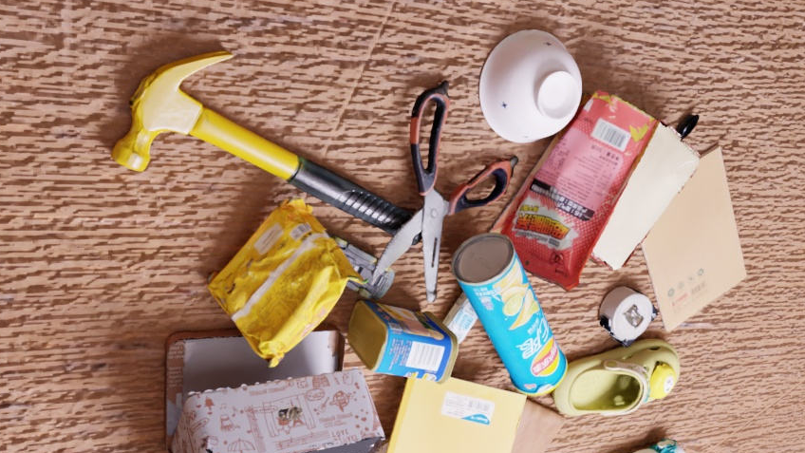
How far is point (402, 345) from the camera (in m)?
0.880
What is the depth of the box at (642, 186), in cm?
99.4
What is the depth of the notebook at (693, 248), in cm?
112.9
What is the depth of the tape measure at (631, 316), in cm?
110.0
